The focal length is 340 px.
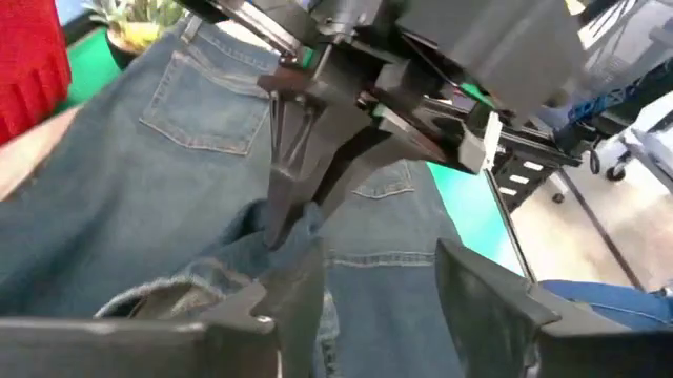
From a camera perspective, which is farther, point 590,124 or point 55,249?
point 590,124

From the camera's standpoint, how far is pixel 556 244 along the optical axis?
1.927m

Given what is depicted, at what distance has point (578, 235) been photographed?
2047mm

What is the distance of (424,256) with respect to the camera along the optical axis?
431mm

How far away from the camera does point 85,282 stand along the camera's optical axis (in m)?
0.273

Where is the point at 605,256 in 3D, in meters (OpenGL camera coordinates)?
(1.558, -0.377, -1.976)

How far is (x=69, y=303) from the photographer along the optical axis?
262 millimetres

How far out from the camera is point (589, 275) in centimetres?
181.7

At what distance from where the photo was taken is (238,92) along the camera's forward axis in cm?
49.0

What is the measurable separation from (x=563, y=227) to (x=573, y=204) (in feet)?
1.062

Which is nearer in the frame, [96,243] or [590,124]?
[96,243]

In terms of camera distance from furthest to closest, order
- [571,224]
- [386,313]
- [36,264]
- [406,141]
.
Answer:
[571,224] → [386,313] → [36,264] → [406,141]

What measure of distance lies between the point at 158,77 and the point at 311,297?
0.451 metres

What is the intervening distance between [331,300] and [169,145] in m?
0.250

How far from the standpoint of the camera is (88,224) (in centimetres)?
29.5

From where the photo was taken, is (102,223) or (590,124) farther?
(590,124)

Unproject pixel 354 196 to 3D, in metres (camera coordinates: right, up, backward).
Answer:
(0.021, -0.006, -0.464)

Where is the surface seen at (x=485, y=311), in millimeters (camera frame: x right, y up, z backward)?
(30, -25, -71)

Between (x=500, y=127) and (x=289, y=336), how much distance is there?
2.215ft

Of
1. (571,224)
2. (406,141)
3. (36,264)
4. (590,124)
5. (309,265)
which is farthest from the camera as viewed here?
(571,224)

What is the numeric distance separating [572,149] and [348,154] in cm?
75.5

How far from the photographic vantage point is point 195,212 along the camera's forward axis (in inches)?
13.49

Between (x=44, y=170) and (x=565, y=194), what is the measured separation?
2.688 m
